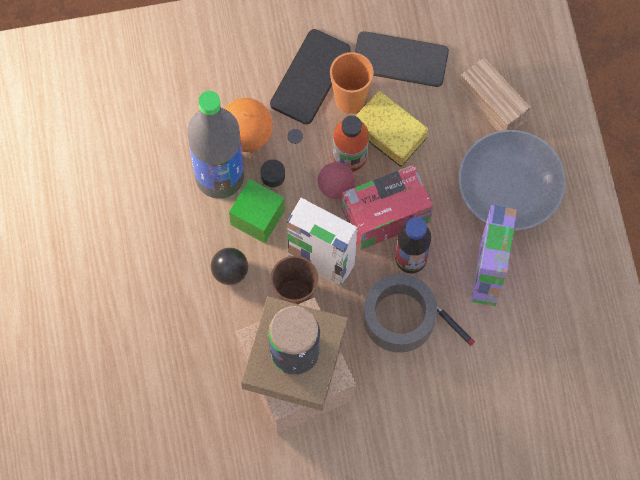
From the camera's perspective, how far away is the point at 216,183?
109.05 inches

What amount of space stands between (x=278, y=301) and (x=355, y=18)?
0.54m

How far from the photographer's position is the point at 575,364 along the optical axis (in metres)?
2.75

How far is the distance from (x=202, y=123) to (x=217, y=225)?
0.25m

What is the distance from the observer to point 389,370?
9.025 feet

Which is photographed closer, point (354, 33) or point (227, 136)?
point (227, 136)

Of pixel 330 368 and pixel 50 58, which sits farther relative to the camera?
pixel 50 58

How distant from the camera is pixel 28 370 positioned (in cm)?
274.9

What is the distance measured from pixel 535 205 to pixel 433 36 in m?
0.32

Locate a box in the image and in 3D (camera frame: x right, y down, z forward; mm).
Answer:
[494, 255], at (249, 22, 2628)

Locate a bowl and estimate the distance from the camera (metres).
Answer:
[512, 177], 2.843 metres

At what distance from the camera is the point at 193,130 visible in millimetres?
2647

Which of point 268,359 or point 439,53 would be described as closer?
point 268,359

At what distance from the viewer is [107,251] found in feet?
9.21

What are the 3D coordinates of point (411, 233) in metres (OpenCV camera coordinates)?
(0.132, -0.009, 2.662)

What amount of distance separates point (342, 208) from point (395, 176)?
0.355 ft

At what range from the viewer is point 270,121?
2817 millimetres

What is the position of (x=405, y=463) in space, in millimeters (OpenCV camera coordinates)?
(125, 328, 2707)

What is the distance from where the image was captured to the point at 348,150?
2764 mm
